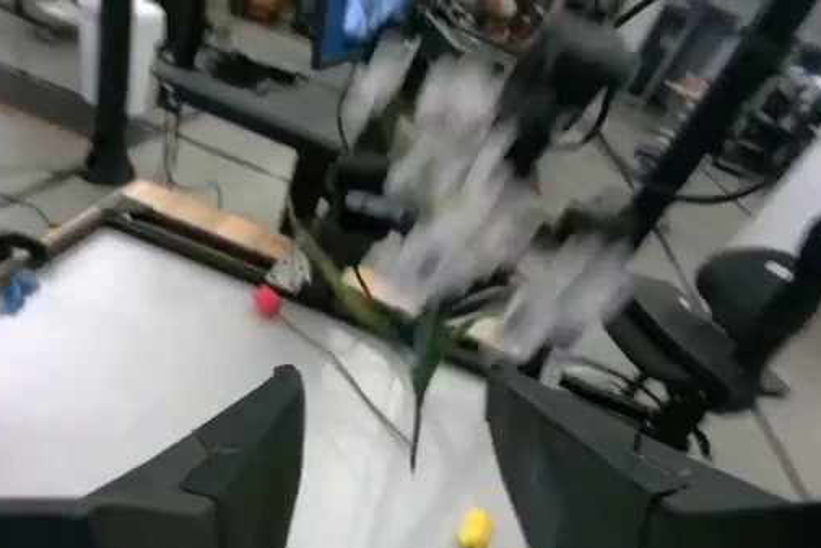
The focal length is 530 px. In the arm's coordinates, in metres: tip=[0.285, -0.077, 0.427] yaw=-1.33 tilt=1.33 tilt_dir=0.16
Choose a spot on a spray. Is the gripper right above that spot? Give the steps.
Spray: pixel (480, 179)
Spot straight below the gripper: below the image
Gap right in the image ≈ 0.076 m
Gap up in the image ≈ 0.223 m
Image right, in the arm's axes = (cos(yaw), sin(yaw)) = (cos(-1.33), sin(-1.33)) = (0.238, -0.971)
Image up, in the arm's axes = (-sin(yaw), cos(yaw)) = (0.971, 0.238)
Move = gap right × image right + gap up × image up = 0.076 × (0.238, -0.971) + 0.223 × (0.971, 0.238) = (0.235, -0.021) m
Goal = tip + move = (0.285, -0.077) + (0.235, -0.021) = (0.520, -0.098) m
Distance to move = √(0.235² + (-0.021)²) = 0.236 m
Lined up (within 0.02 m)? 0.236 ≥ 0.02, so no
